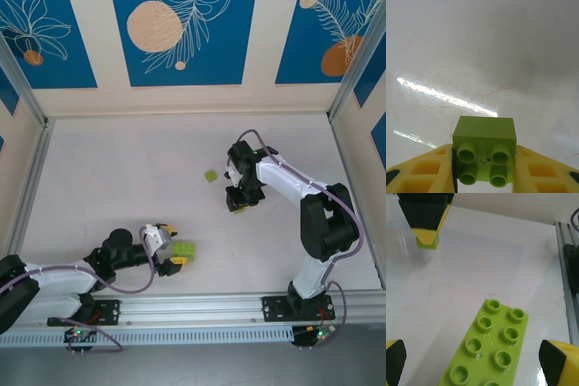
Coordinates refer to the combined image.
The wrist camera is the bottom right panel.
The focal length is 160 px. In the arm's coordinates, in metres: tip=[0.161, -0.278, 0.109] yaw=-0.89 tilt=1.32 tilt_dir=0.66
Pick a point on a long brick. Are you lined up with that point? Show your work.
Long brick: pixel (490, 351)
Where the gripper would land if lowered straight down: (472, 348)
Offset right in the image ~ 0.009 m
Offset up in the image ~ -0.006 m
Image right, in the arm's axes = (cos(yaw), sin(yaw)) = (cos(-0.89), sin(-0.89)) = (0.629, -0.777)
Image up, in the arm's axes = (-sin(yaw), cos(yaw)) = (0.777, 0.629)
Move = offset right * image right + offset up * image up = 0.009 * (0.629, -0.777) + (-0.006) * (0.777, 0.629) = (0.001, -0.011) m
New position = tip + move = (0.161, -0.278) + (0.001, -0.011) = (0.162, -0.289) m
Distance to move = sqrt(0.001**2 + (-0.011)**2) = 0.011 m
Lined up (within 0.02 m)? 0.011 < 0.02, so yes
